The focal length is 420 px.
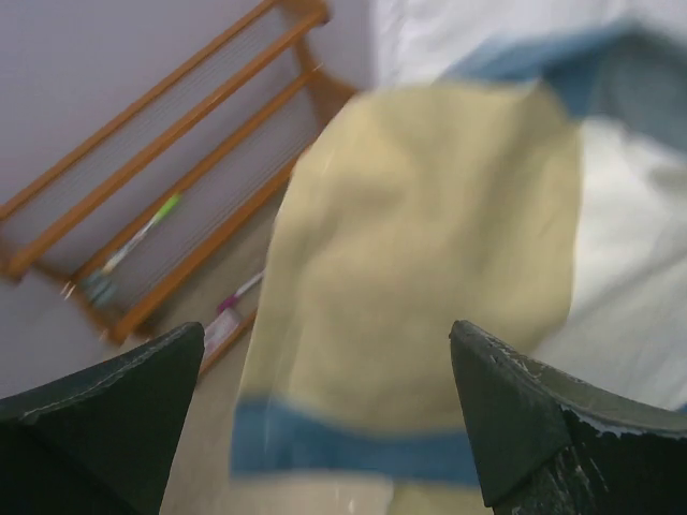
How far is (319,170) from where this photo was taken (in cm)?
21.3

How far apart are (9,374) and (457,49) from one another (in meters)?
0.721

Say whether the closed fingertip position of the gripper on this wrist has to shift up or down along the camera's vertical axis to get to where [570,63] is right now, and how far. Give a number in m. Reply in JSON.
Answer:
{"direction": "up", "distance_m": 0.113}

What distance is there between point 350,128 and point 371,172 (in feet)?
0.094

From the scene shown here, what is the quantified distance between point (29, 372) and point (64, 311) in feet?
0.366

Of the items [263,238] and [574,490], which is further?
[263,238]

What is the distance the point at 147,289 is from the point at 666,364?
2.183 ft

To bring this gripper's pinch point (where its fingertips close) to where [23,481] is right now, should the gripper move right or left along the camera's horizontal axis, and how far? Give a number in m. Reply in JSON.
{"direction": "left", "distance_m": 0.043}

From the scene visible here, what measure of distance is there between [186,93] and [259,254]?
0.279 metres

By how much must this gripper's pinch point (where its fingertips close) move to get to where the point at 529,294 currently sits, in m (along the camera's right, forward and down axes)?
(0.096, 0.054, -0.009)

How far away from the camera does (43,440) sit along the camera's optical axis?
0.069m

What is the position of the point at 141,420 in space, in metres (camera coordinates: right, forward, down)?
(-0.052, 0.103, 0.039)

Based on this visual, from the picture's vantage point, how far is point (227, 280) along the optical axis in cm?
71.5

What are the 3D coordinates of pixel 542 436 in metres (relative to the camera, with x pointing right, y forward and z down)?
(0.038, 0.081, 0.034)

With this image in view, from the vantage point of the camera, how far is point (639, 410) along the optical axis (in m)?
0.072

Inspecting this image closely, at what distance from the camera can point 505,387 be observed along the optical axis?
9.9 centimetres

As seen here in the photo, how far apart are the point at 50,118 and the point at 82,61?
74 mm

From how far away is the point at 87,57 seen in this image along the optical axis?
468 mm

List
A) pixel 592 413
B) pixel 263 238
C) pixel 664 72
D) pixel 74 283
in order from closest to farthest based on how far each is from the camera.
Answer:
pixel 592 413
pixel 664 72
pixel 74 283
pixel 263 238

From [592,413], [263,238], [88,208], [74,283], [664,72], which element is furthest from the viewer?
[263,238]

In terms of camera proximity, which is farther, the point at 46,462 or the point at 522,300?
the point at 522,300

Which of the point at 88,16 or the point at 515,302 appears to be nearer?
the point at 515,302

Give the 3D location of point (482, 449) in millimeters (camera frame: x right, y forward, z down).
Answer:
(37, 115, 52)

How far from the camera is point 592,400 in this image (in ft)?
0.256

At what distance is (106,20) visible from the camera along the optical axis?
46.4 centimetres

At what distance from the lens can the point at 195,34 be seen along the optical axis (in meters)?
0.542

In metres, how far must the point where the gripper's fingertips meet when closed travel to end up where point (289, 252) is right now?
0.086
